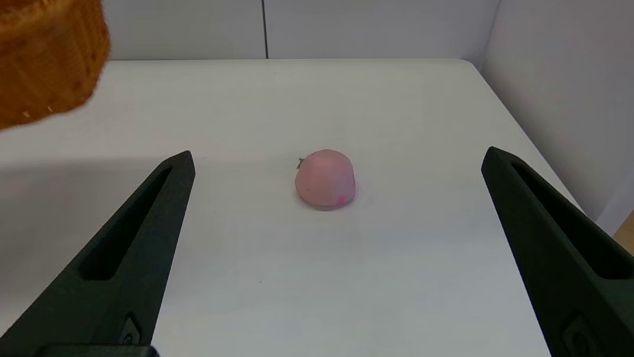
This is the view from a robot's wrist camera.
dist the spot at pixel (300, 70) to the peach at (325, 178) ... 37.4 cm
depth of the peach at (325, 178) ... 38.1 cm
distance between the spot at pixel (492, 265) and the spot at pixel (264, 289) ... 20.8 cm
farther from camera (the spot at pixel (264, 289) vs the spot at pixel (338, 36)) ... The spot at pixel (338, 36)
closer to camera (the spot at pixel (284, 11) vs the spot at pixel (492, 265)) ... The spot at pixel (492, 265)
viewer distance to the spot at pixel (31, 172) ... 45.4 cm
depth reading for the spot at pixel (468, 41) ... 70.5 cm
